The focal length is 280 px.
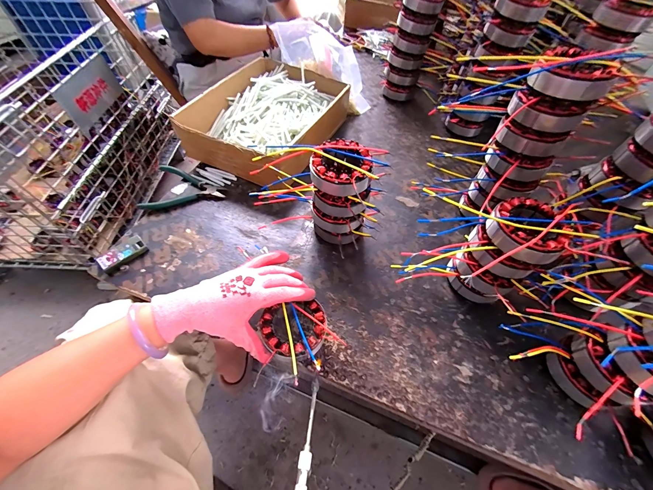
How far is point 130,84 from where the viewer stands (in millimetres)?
1068

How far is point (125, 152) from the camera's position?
992mm

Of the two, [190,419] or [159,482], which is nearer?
[159,482]

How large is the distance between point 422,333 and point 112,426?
1.283 ft

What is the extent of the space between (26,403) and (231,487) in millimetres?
655

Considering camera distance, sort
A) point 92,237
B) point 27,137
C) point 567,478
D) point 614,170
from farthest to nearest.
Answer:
point 27,137
point 92,237
point 614,170
point 567,478

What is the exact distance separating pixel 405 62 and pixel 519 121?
0.450 m

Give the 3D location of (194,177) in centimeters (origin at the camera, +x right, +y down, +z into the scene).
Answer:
(-26.1, -13.4, 55.4)

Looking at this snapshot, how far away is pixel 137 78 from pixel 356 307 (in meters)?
1.231

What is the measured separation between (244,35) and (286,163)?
1.963ft

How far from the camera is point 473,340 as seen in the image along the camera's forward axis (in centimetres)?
40.1

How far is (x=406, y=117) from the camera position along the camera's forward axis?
723mm

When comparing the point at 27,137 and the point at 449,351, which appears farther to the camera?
the point at 27,137

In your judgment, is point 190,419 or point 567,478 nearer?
point 567,478

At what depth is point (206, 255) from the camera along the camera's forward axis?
18.03 inches

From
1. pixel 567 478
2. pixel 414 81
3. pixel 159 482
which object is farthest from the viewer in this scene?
pixel 414 81

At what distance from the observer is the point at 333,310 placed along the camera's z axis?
41.7 cm

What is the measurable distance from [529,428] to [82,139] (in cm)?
129.3

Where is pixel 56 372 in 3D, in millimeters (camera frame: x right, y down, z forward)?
(-265, 125, 275)

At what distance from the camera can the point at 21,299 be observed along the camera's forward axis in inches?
39.58

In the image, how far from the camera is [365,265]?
46.3cm

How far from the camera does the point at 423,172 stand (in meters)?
0.606

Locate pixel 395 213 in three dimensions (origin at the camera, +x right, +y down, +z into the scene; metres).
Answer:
(0.132, -0.060, 0.537)
